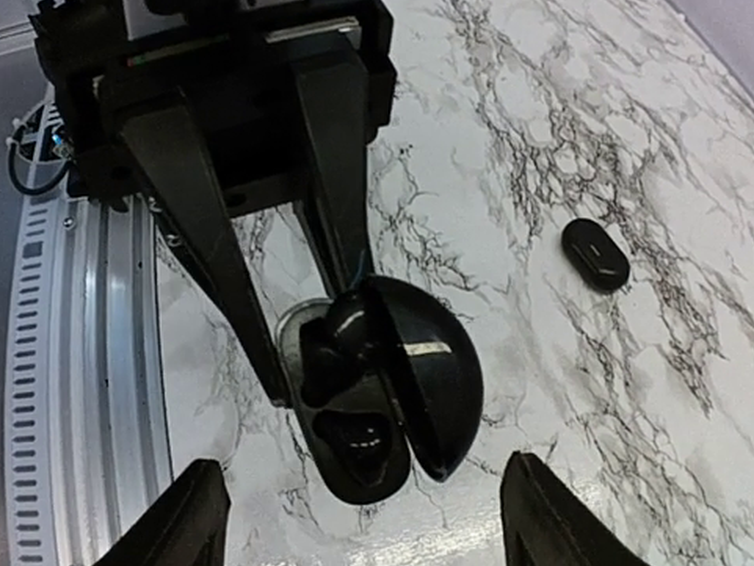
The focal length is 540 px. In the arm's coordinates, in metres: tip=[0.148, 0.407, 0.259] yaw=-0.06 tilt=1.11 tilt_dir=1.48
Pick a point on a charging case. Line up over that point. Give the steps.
Charging case: pixel (359, 442)
Going straight down, the gripper lands at: (363, 495)
Gap right in the image ≈ -0.002 m
Gap up in the image ≈ 0.011 m
Image right, in the arm's axes = (cos(yaw), sin(yaw)) = (cos(-0.06), sin(-0.06)) = (0.998, -0.060)
Image up, in the arm's axes = (-sin(yaw), cos(yaw)) = (0.060, 0.998)
Move = gap right · image right + gap up · image up = -0.002 · (0.998, -0.060) + 0.011 · (0.060, 0.998) = (-0.001, 0.011) m
Target = tip + move = (0.148, 0.407) + (-0.001, 0.011) = (0.147, 0.418) m
Length of the move = √((-0.001)² + 0.011²) = 0.011 m
Lined up already (within 0.02 m)? 0.011 < 0.02, so yes
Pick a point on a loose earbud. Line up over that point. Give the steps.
Loose earbud: pixel (596, 251)
Going straight down, the gripper lands at: (363, 495)
Gap right in the image ≈ 0.196 m
Gap up in the image ≈ 0.197 m
Image right, in the arm's axes = (cos(yaw), sin(yaw)) = (cos(-0.06), sin(-0.06)) = (0.998, -0.060)
Image up, in the arm's axes = (-sin(yaw), cos(yaw)) = (0.060, 0.998)
Move = gap right · image right + gap up · image up = 0.196 · (0.998, -0.060) + 0.197 · (0.060, 0.998) = (0.207, 0.185) m
Target = tip + move = (0.148, 0.407) + (0.207, 0.185) = (0.355, 0.592) m
Length of the move = √(0.207² + 0.185²) = 0.278 m
Lined up already (within 0.02 m)? 0.278 ≥ 0.02, so no
